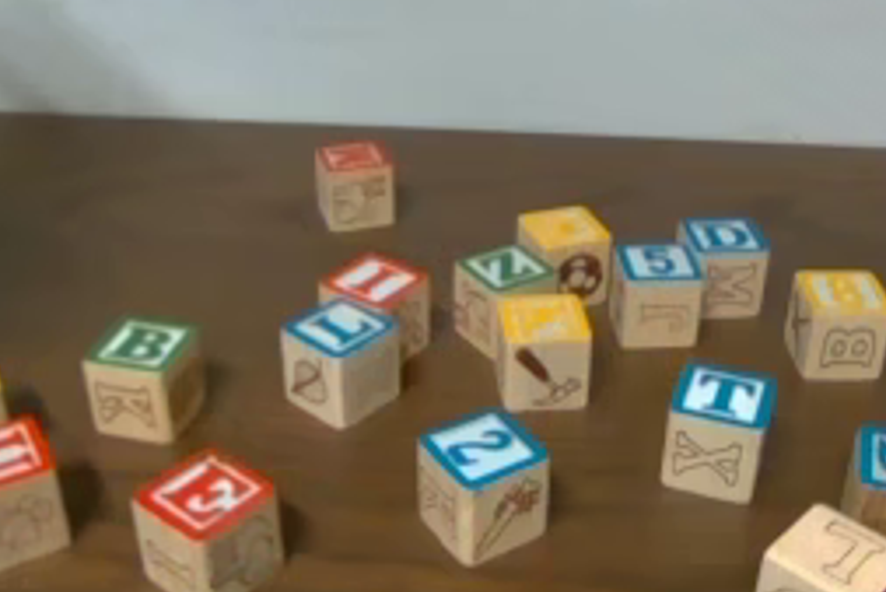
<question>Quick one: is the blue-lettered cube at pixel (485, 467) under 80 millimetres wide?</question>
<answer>yes</answer>
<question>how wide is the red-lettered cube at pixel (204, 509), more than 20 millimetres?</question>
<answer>yes</answer>
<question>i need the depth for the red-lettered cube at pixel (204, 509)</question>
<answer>about 314 millimetres</answer>
